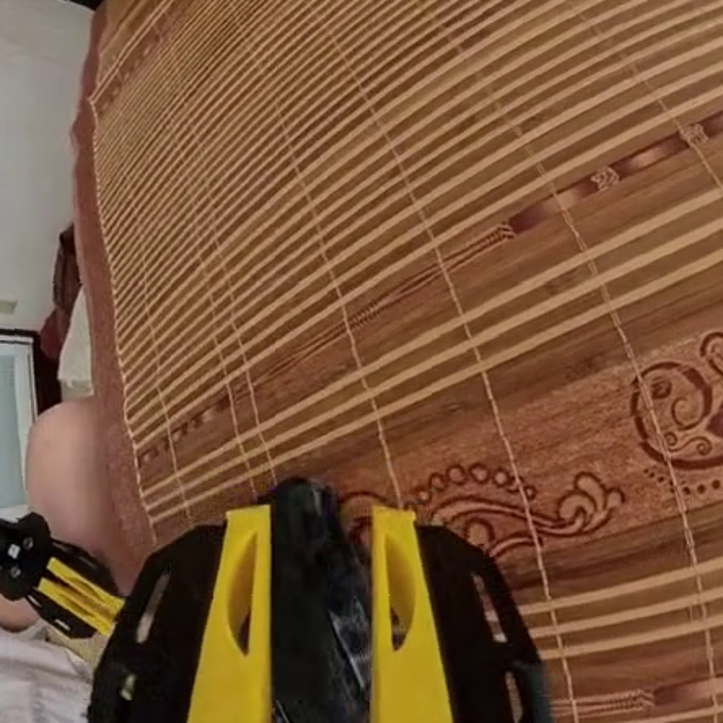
The point at (290, 373) appears at a camera distance of 30.1cm.
The scene depth at the point at (590, 569) is 18.1cm.
Looking through the camera, the point at (622, 100) is about 20.0cm away.
The camera is separated from the point at (61, 191) by 144.7cm.
Taking the point at (697, 569) as the reference, the point at (328, 144) is farther away by 15.1cm.
The distance from the camera to the point at (329, 90) comes out to 31.1cm.
A straight line from the point at (290, 373) to the point at (622, 100) would be 25.3cm long.
The distance from the point at (590, 569) to the point at (697, 569) is 5.0cm.
